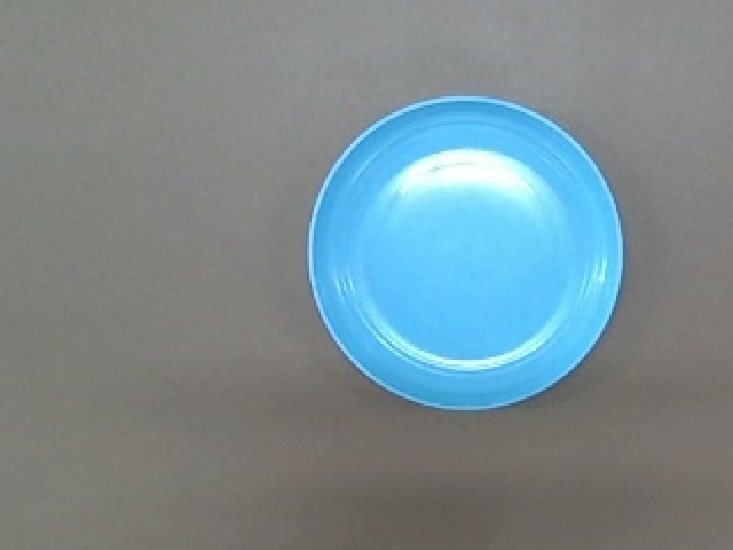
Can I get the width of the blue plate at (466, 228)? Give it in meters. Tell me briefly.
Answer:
The blue plate at (466, 228) measures 0.196 m across.
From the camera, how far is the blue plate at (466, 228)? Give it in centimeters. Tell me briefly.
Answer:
The depth of the blue plate at (466, 228) is 57.4 cm.
